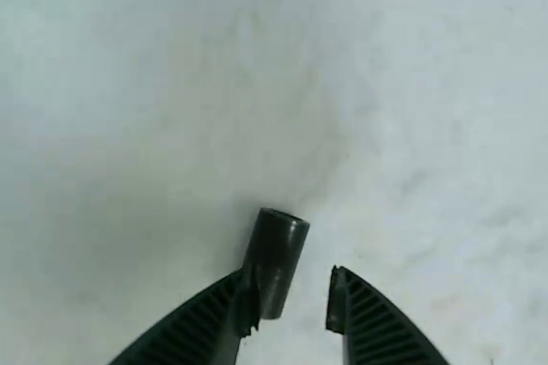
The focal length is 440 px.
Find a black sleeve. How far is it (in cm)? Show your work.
Position in the image: (277, 260)
Edges: (246, 256), (294, 272)
Size in pixels = √((294 − 246)² + (272 − 256)²) = 51 px
True size ≈ 1.7 cm
Depth = focal length × true size ÷ size in pixels = 440 × 1.7 ÷ 51 = 14.7 cm
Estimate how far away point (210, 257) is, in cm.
15.7
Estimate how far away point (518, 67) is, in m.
0.159
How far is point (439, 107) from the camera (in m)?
0.158
